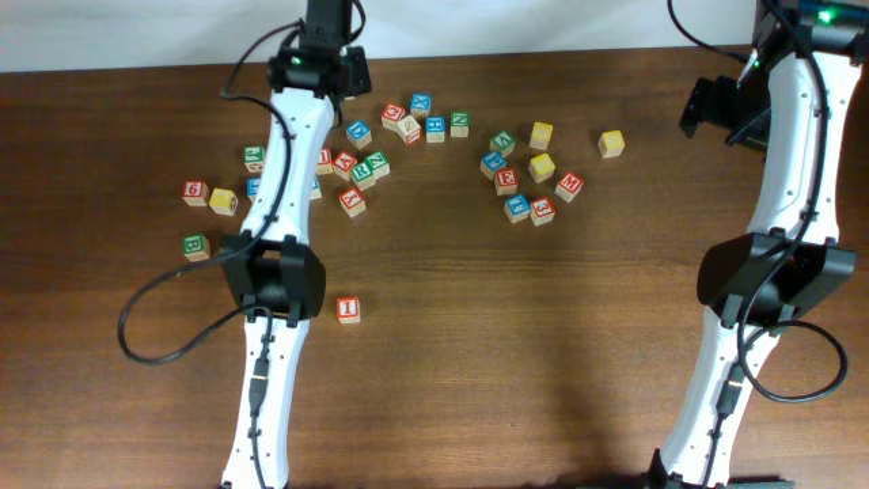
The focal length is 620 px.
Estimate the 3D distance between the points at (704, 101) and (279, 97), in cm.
52.5
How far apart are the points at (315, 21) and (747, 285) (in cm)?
55.7
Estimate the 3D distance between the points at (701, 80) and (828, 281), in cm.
34.1
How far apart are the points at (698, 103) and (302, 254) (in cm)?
53.0
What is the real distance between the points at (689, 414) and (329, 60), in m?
0.558
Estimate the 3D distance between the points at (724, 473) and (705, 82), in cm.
47.3
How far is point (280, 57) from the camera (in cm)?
70.0
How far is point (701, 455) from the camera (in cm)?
66.3
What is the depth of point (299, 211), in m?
0.655
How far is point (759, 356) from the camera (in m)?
0.627
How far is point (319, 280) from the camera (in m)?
0.703
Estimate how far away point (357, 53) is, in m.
0.870
